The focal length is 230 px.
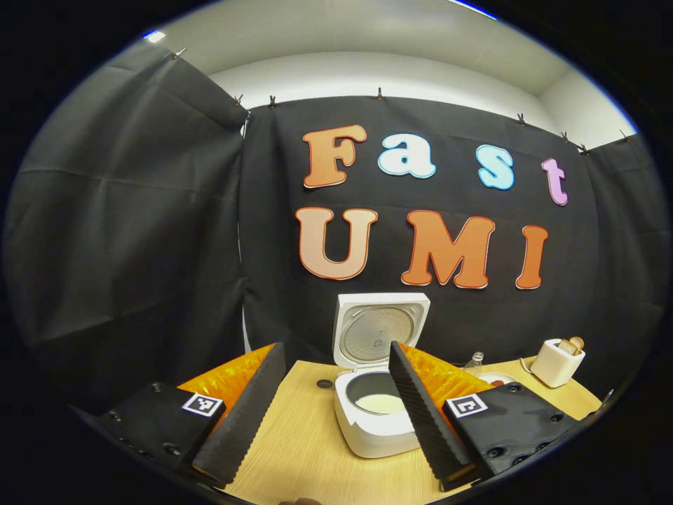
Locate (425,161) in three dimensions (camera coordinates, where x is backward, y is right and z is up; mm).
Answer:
(-791, 362, 418)

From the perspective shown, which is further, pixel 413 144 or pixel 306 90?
pixel 306 90

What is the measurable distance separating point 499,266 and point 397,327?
1.894 feet

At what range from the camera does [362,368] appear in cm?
51.7

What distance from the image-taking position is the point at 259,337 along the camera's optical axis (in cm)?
98.2

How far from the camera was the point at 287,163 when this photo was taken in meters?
0.919

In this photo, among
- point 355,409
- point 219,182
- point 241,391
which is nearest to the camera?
point 241,391

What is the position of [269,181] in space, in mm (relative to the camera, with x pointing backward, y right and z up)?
(-954, -308, 373)

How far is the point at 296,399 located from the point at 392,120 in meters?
1.274

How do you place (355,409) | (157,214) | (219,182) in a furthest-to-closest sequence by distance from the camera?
(219,182) → (157,214) → (355,409)

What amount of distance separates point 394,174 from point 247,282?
32.96 inches

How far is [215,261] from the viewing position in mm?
831

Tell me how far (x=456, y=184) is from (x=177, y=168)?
1.058m

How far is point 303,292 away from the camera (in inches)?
37.19

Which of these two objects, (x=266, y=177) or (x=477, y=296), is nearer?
(x=477, y=296)

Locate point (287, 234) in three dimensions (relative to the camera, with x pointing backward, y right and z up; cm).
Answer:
(-95.8, -21.2, 8.9)

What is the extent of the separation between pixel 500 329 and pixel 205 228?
1321 millimetres

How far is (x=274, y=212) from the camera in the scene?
958 millimetres

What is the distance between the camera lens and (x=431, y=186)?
0.790m

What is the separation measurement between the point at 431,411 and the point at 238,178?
1.155 meters

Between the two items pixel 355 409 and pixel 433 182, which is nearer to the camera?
pixel 355 409

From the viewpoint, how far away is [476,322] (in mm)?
758

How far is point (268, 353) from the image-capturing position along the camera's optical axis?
12.6 centimetres
